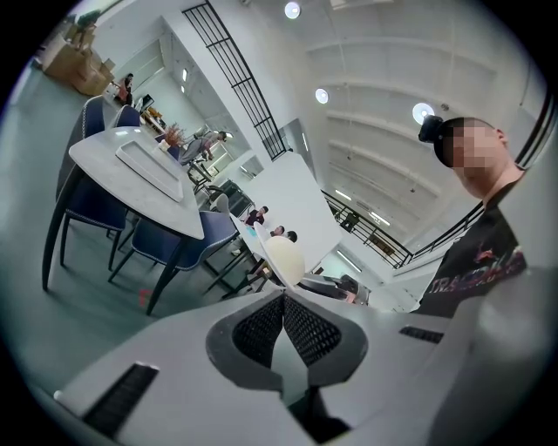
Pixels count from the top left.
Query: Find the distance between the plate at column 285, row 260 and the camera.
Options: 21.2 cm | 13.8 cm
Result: 21.2 cm
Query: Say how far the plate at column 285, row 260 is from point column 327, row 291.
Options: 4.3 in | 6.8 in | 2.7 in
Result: 4.3 in
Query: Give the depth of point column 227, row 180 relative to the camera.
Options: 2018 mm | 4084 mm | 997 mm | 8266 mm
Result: 4084 mm
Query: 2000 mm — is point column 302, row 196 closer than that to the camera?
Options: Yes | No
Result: No
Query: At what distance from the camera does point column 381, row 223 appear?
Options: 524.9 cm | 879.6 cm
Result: 524.9 cm
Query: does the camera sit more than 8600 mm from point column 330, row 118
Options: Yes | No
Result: No
